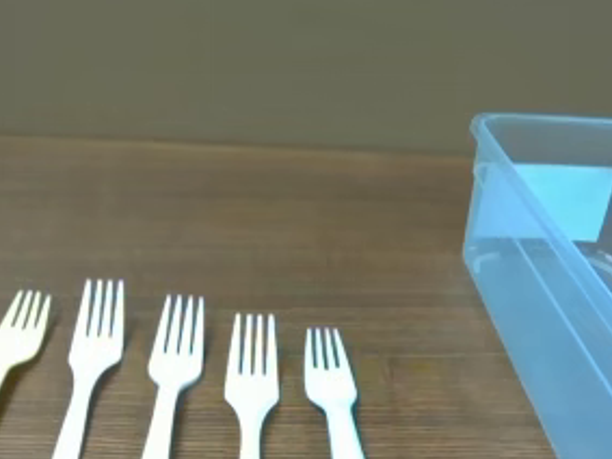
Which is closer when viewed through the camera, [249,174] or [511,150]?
[511,150]

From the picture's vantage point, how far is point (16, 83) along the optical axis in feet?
1.948

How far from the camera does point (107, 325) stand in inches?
15.43

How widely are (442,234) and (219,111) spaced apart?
0.752ft

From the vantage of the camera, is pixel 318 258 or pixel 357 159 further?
pixel 357 159

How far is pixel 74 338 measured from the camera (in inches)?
15.07

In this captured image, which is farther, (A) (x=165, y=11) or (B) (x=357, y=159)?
(B) (x=357, y=159)

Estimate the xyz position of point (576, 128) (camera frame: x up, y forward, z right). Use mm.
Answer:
(66, 459, 176)

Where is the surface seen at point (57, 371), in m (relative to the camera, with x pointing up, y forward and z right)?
(-0.073, 0.361, -0.129)

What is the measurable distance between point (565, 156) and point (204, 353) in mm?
269

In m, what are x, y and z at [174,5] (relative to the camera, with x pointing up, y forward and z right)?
(0.183, 0.567, -0.108)

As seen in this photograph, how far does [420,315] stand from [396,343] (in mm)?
33

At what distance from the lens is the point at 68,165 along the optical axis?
57.1cm

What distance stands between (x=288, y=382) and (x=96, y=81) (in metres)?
0.353

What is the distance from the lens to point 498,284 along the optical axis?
41.6 cm

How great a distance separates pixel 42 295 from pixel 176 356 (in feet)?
0.326

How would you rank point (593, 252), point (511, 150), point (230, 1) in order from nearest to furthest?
point (511, 150), point (593, 252), point (230, 1)

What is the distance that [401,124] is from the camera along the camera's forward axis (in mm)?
633

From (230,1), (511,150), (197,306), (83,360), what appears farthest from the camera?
(230,1)

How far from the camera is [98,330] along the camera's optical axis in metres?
0.388

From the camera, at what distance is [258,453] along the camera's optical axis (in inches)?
12.75

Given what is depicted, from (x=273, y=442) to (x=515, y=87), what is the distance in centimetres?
41.7

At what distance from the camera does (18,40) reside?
57.5 centimetres
